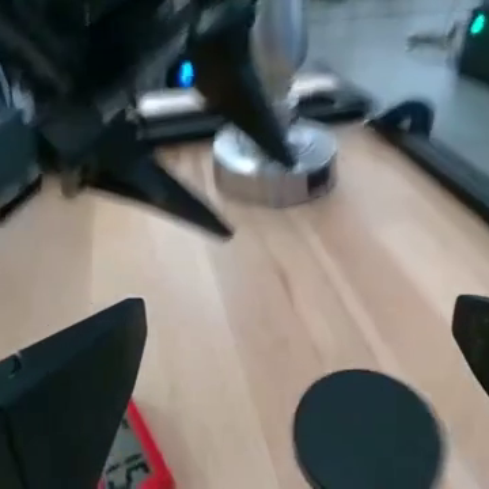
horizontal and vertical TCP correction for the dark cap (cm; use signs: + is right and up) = [+2.1, -4.6]
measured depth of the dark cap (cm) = 13.7
